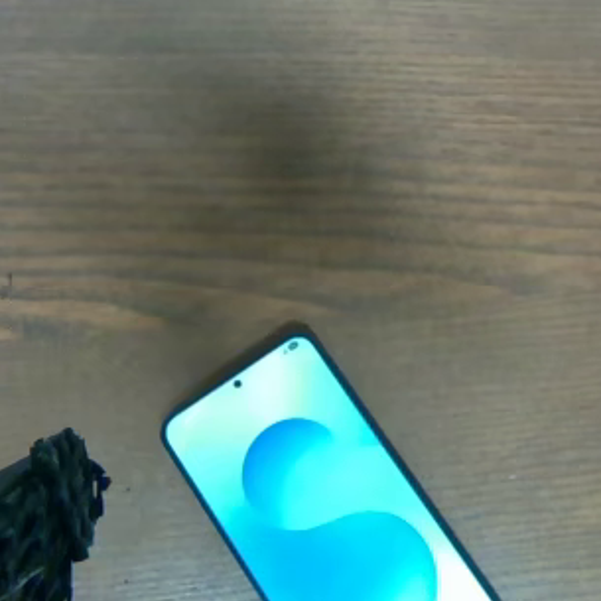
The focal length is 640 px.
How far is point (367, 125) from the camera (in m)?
0.329
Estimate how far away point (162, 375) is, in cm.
27.6
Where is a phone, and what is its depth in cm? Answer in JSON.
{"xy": [343, 544], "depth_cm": 25.9}
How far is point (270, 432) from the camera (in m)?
0.267
